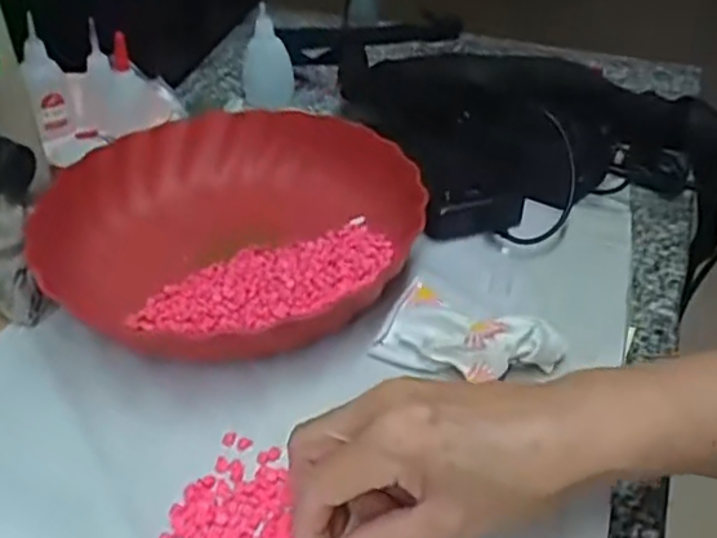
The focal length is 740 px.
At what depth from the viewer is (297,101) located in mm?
721

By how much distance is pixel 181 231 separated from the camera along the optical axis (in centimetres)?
54.2

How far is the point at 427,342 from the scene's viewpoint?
41.7cm

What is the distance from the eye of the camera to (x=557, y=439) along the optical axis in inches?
11.70

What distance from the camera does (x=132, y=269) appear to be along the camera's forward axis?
1.632 ft

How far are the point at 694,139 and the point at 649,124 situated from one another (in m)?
0.039

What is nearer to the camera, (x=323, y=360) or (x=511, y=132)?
(x=323, y=360)

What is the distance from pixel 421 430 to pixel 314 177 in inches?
12.10

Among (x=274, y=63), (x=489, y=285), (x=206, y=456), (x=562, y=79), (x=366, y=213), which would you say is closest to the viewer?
(x=206, y=456)

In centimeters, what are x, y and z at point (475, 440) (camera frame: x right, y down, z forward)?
(4.6, 6.8, 29.3)

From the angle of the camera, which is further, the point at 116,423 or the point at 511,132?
the point at 511,132

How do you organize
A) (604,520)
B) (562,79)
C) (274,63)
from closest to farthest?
(604,520), (562,79), (274,63)

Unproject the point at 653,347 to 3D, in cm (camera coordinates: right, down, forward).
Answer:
(18.1, 4.8, 45.2)

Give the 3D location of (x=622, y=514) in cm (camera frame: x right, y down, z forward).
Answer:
(13.0, 12.0, 36.2)

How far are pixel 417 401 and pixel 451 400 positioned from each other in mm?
15

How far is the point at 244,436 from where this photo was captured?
1.275 ft

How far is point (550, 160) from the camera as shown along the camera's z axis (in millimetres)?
555

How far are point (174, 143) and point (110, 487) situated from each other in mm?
297

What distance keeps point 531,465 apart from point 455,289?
0.194 m

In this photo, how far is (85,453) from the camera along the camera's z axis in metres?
0.382

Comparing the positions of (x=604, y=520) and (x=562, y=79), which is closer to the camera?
(x=604, y=520)

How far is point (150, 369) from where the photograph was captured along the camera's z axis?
424 millimetres

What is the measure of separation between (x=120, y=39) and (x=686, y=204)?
46.2 centimetres
